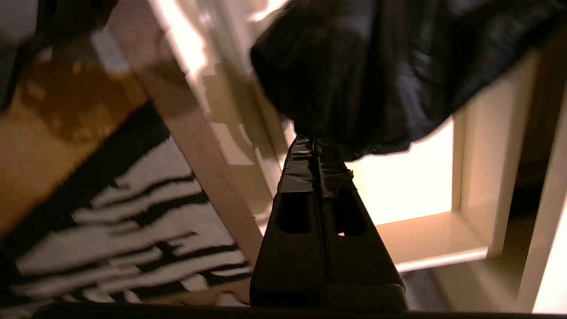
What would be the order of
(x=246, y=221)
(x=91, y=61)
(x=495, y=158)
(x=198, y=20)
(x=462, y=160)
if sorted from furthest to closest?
(x=246, y=221) > (x=91, y=61) > (x=462, y=160) > (x=495, y=158) > (x=198, y=20)

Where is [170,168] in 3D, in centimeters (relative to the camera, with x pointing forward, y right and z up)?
(65.2, -26.1, -2.1)

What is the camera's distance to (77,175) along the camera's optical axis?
25.89 inches

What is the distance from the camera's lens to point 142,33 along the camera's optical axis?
50.7 cm

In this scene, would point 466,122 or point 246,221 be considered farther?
point 246,221

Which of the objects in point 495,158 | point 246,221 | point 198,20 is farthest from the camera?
point 246,221

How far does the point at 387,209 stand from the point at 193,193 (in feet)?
1.612

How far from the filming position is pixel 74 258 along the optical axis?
0.812m

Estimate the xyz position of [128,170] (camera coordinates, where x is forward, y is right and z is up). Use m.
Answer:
(0.651, -0.357, -0.027)

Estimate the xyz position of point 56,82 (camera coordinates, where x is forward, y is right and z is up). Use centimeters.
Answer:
(54.5, -44.0, 14.7)

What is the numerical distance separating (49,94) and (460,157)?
708 millimetres

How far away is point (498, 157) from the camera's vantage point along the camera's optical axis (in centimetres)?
23.3

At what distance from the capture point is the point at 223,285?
0.879 meters

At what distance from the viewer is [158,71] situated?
542 mm

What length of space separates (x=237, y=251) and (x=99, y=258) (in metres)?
0.397

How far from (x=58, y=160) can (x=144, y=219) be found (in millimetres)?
233

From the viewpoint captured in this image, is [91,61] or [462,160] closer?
[462,160]

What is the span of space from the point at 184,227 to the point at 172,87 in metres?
0.372

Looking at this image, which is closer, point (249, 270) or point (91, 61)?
point (91, 61)

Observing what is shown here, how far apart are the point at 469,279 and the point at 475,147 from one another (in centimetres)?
15.2

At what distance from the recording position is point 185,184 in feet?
2.220

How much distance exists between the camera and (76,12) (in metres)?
0.370

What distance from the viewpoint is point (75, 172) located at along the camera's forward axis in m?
0.653
